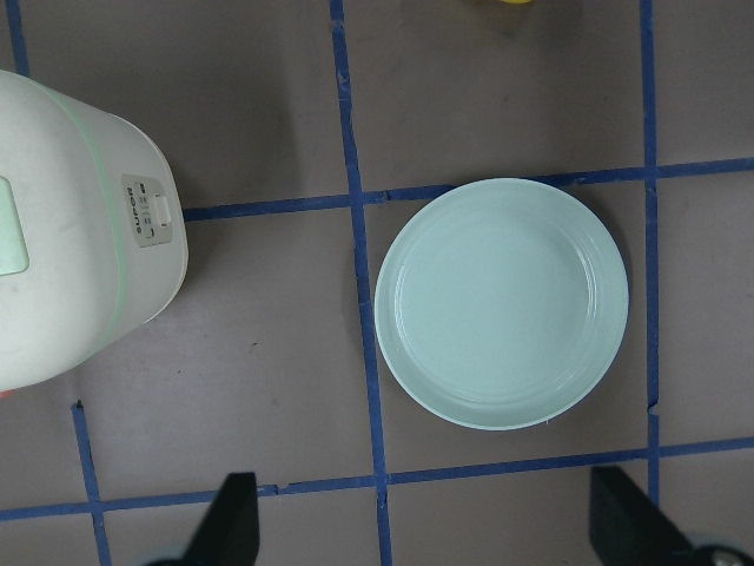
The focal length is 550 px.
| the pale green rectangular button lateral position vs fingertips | 18.3 centimeters to the left |
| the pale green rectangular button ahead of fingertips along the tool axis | 10.2 centimeters |
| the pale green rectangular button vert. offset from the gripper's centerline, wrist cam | 5.8 centimeters up |
